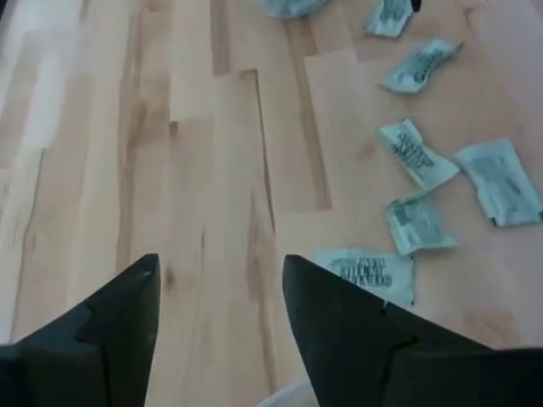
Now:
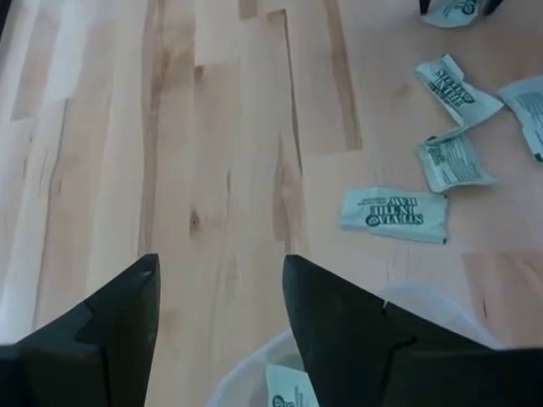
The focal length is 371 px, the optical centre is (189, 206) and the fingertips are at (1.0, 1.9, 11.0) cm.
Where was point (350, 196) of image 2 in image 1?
[321, 256]
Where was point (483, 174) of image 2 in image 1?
[445, 237]
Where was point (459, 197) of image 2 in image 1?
[424, 259]
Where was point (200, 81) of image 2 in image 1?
[174, 137]
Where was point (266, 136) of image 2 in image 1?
[239, 193]
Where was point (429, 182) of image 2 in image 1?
[396, 244]
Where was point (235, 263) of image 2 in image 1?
[210, 323]
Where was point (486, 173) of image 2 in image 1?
[448, 236]
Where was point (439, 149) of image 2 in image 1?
[404, 211]
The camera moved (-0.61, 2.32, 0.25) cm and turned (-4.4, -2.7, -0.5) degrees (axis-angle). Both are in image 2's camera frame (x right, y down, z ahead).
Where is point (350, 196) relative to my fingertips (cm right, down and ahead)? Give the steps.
Same point in image 1: (321, 256)
Lens distortion: small
Without the rotation = (321, 256) rotated by (4.4, 2.7, 0.5) degrees = (340, 229)
Disparity in y = 229 - 196 = 33 px
Pixels from centre = 229 - 206 = 23 px
Depth = (focal length * move down - pixels from centre * move ahead) / disparity = (371 * 2.32 - 23 * 0.25) / 33 = (860.72 - 5.75) / 33 = 854.97 / 33 = 25.9 cm
Right of the camera: about 11.4 cm
Down from the camera: about -0.7 cm
From the fingertips = (right, down, depth) - fingertips = (11.4, -0.7, 25.9) - (1.0, 1.9, 11.0) = (10.4, -2.6, 14.9) cm
Between the fingers? no
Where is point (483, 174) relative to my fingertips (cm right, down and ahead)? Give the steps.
Same point in image 1: (445, 237)
Lens distortion: small
Without the rotation = (445, 237) rotated by (4.4, 2.7, 0.5) degrees = (470, 211)
Disparity in y = 211 - 174 = 37 px
Pixels from centre = 211 - 206 = 5 px
Depth = (focal length * move down - pixels from centre * move ahead) / disparity = (371 * 2.32 - 5 * 0.25) / 37 = (860.72 - 1.25) / 37 = 859.47 / 37 = 23.2 cm
Right of the camera: about 18.7 cm
Down from the camera: about -2.0 cm
From the fingertips = (right, down, depth) - fingertips = (18.7, -2.0, 23.2) - (1.0, 1.9, 11.0) = (17.7, -3.9, 12.2) cm
Between the fingers? no
